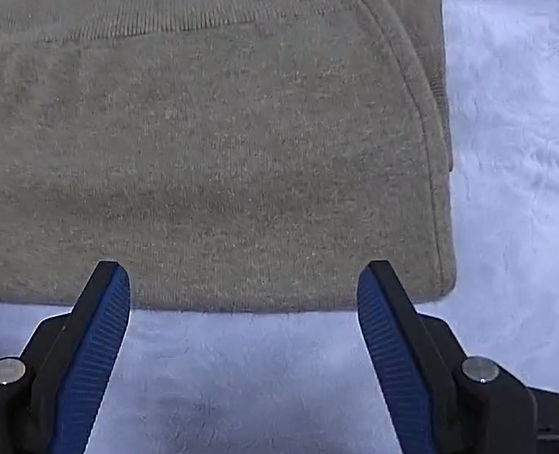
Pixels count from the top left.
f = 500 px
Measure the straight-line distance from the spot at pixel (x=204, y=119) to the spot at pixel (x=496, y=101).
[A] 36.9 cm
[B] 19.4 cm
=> [B] 19.4 cm
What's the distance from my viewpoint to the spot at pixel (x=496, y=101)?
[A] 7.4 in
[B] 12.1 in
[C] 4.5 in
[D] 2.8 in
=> [B] 12.1 in
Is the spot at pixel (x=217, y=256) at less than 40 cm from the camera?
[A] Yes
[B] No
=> [A] Yes
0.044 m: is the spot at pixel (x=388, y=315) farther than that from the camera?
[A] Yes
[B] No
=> [A] Yes
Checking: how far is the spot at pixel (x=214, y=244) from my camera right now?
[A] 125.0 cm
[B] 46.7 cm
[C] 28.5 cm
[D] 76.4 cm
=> [C] 28.5 cm
